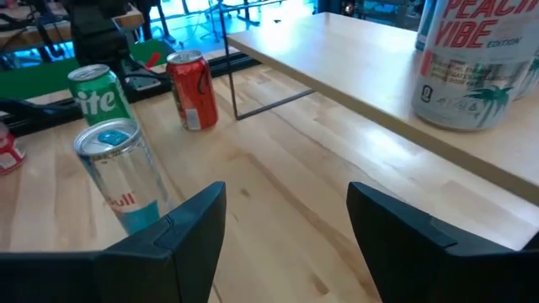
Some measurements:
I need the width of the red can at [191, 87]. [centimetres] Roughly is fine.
Around 6 cm.
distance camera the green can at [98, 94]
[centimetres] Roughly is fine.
Around 38 cm.
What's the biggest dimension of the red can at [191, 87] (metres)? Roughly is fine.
Around 0.13 m.
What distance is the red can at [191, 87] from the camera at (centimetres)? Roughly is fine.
Around 42 cm.
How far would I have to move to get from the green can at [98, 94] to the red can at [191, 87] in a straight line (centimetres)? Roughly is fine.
Around 13 cm.
